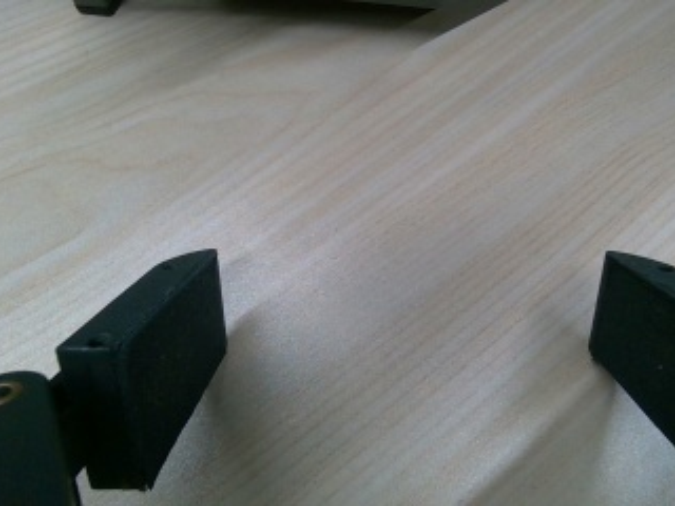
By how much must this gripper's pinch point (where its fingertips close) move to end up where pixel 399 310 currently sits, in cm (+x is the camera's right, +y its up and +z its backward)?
(0.1, -0.9, -1.5)

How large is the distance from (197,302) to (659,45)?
0.200 meters

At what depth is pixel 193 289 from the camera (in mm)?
89

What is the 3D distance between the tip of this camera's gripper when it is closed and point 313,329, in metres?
0.031

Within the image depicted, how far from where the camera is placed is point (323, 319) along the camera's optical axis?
129 mm

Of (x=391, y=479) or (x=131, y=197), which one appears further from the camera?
(x=131, y=197)

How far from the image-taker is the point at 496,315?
0.411 feet

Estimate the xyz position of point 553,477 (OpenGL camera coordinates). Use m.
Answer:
(0.051, -0.053, -0.104)

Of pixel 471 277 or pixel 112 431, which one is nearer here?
pixel 112 431

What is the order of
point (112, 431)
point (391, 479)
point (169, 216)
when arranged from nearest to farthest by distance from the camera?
point (112, 431) < point (391, 479) < point (169, 216)

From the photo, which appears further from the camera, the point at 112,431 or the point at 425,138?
the point at 425,138

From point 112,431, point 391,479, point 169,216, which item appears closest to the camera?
point 112,431

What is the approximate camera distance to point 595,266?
12.9 centimetres

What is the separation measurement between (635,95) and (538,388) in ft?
0.393

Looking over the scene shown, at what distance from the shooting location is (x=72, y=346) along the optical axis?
6.6 centimetres

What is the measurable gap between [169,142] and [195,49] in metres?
0.050

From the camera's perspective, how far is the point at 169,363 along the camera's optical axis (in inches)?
3.15

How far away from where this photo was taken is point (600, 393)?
0.112m

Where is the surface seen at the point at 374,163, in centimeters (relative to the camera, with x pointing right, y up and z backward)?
(1.3, 3.0, -15.5)

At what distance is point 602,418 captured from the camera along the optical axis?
109mm

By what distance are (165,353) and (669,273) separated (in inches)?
3.56

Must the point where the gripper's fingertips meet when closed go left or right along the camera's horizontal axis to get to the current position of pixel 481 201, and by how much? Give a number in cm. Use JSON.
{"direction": "right", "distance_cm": 2.9}

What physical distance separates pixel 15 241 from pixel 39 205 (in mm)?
14

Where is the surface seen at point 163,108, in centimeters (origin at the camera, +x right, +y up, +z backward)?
(-6.4, 5.4, -17.4)

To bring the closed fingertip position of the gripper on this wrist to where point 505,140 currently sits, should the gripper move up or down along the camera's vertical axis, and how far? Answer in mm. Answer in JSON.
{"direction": "up", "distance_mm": 47}

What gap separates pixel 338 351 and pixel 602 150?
0.370 ft

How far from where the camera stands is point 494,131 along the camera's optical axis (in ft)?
0.520
